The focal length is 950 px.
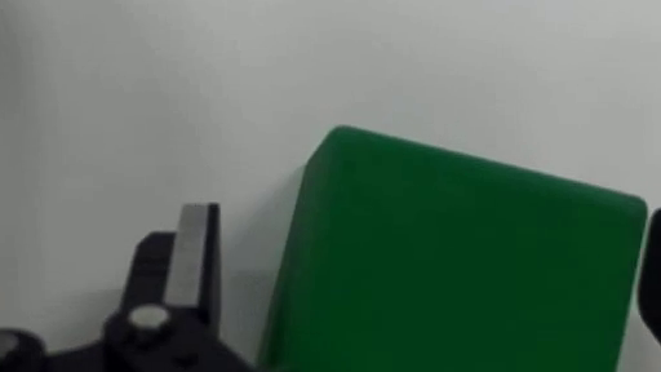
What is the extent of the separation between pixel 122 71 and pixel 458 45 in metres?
0.072

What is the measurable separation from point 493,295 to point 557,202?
18mm

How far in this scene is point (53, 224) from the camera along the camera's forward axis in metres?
0.192

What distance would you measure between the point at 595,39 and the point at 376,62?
0.047 meters

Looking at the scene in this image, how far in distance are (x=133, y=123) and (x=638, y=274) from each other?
0.102m

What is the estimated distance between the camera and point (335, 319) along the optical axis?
14.7cm

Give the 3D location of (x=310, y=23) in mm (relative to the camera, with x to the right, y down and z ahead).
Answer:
(-4, -35, 201)

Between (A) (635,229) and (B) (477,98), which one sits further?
(B) (477,98)

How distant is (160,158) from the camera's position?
7.68 inches

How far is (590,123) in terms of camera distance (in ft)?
0.669

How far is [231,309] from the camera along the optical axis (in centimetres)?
19.3

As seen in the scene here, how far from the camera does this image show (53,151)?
0.193 meters

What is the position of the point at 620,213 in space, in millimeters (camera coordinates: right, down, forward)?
(46, 4, 153)

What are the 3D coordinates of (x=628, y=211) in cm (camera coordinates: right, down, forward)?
(4.7, 0.4, 15.4)

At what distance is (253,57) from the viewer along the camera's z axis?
0.199 meters

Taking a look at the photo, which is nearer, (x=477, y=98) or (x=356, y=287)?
(x=356, y=287)

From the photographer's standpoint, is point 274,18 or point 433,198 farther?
point 274,18

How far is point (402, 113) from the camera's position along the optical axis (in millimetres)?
201

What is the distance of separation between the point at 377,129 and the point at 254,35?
0.107 feet

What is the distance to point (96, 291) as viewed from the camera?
0.191 metres

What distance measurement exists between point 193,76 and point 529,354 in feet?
0.298
